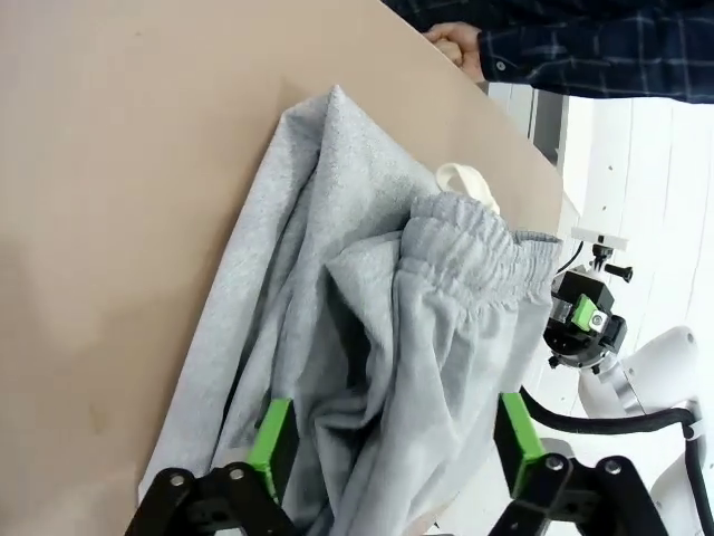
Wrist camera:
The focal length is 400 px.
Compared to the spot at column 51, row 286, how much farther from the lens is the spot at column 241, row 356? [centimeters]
Roughly 6.8cm.

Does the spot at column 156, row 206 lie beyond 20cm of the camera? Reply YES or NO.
NO.

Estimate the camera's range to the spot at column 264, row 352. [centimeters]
Roughly 15.3cm.

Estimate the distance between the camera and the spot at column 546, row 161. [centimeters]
Roughly 51.9cm.

